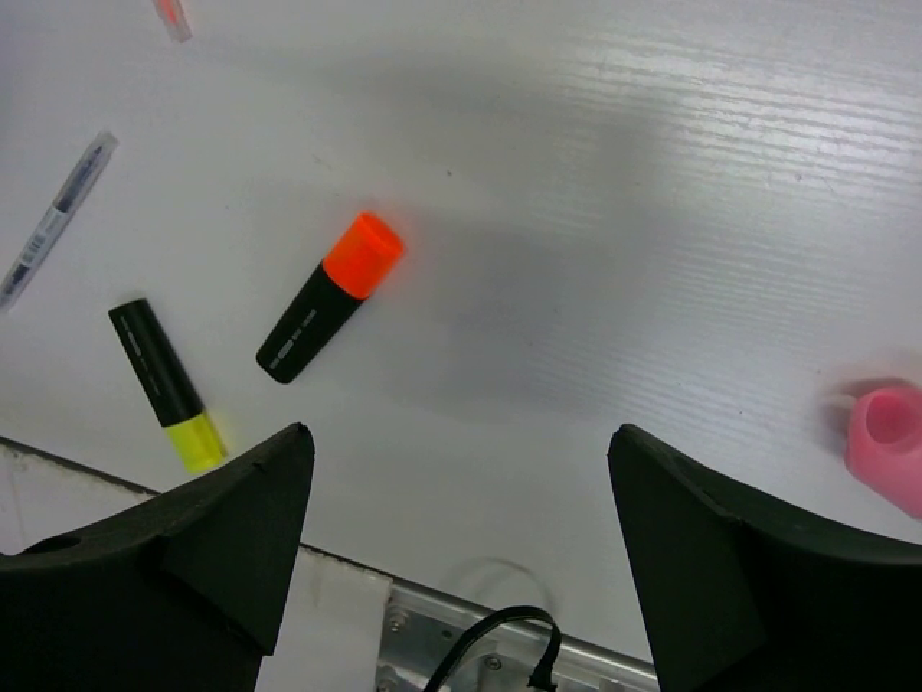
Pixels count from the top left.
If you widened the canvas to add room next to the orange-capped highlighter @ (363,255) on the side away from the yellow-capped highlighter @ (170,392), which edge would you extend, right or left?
right

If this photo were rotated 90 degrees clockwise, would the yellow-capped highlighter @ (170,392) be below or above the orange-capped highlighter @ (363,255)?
above

